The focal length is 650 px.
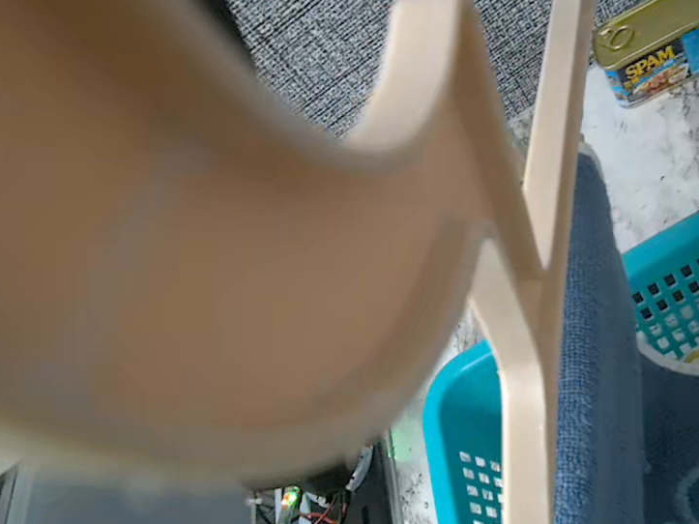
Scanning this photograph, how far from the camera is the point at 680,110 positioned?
1.685 ft

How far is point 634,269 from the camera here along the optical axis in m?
0.35

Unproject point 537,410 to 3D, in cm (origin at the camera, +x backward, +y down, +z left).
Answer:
(-10.1, 2.2, -3.0)

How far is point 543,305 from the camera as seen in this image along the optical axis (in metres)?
0.11

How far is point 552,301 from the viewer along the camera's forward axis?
0.368 ft

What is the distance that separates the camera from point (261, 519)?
59.6 centimetres

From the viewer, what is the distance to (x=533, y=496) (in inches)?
3.64

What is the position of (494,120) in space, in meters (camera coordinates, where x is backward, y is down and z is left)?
(-0.087, -0.018, -0.020)

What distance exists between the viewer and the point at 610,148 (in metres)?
0.54

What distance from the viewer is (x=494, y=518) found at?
0.37 meters

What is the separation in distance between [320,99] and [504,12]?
0.660ft

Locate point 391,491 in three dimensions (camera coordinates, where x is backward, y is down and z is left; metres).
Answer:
(-0.522, 0.174, -0.035)

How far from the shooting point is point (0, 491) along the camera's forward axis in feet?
3.07
